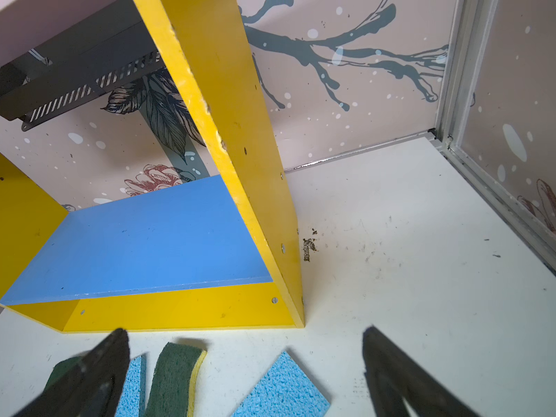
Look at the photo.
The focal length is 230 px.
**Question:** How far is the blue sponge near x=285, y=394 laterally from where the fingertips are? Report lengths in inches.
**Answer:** 1.9 inches right

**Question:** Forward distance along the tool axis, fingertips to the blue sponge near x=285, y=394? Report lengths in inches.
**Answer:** 4.0 inches

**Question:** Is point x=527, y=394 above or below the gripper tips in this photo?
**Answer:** below

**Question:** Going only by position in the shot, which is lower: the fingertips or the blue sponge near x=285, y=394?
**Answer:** the blue sponge near x=285, y=394

